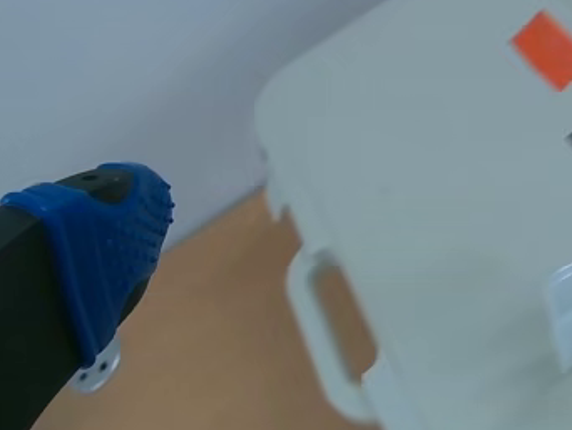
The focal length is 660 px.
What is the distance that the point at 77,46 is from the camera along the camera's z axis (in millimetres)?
711

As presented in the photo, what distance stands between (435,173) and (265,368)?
14.06 inches

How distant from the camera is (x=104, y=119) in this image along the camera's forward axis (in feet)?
2.544

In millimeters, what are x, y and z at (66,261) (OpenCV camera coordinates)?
(-29, 6, 94)

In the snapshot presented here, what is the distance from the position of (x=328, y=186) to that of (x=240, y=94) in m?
0.333

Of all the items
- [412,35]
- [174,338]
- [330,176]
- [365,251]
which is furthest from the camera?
[174,338]

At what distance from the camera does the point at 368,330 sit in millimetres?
423

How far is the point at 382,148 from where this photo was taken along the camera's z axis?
0.502 meters

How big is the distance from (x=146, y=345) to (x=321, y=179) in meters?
0.422

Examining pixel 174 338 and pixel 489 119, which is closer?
pixel 489 119

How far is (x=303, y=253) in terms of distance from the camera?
488 millimetres

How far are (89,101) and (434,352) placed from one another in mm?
522

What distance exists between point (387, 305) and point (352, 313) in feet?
0.093

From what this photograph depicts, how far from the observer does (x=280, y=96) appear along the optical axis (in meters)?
0.600

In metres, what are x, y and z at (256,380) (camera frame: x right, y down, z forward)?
(-0.029, 0.177, 0.728)

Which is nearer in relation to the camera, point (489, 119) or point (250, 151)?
point (489, 119)

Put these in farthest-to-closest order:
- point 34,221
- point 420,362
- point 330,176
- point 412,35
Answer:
point 412,35 → point 330,176 → point 420,362 → point 34,221

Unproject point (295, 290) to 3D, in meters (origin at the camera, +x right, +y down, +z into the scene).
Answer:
(0.008, 0.053, 0.475)

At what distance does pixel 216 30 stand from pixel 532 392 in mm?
539

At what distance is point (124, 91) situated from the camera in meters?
0.758

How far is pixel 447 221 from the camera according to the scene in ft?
1.420

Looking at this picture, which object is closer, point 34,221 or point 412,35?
point 34,221

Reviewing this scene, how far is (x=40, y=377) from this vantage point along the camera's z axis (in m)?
0.091
